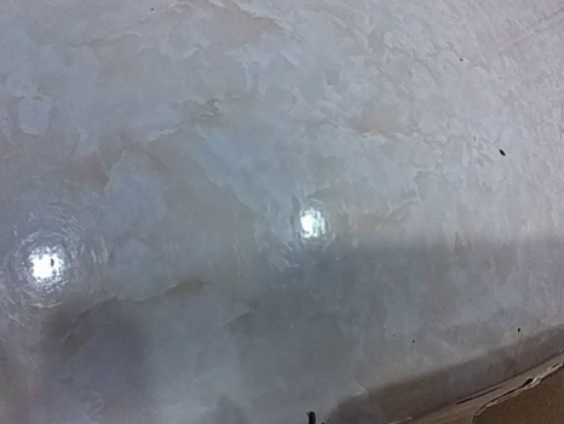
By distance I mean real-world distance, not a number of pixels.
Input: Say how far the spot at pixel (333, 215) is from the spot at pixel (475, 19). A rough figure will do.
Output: About 10 in, straight-line.
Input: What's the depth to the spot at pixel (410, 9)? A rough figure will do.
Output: It's about 11 in away.
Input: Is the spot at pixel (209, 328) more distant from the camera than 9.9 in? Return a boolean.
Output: False
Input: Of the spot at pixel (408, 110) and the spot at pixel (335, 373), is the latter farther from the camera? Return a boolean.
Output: False
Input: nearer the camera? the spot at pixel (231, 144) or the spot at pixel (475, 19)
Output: I'd say the spot at pixel (231, 144).
